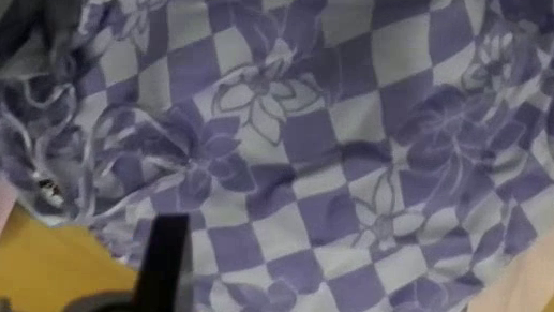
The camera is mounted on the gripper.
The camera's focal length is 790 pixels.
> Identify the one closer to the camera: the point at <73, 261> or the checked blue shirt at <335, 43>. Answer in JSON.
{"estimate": "checked blue shirt at <335, 43>"}
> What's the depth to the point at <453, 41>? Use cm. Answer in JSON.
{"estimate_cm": 23.5}
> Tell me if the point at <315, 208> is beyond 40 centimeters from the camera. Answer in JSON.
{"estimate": false}
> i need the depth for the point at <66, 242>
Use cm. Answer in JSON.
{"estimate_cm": 37.3}
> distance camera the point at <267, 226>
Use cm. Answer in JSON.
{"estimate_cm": 25.1}
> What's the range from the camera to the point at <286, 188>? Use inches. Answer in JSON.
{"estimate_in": 9.7}
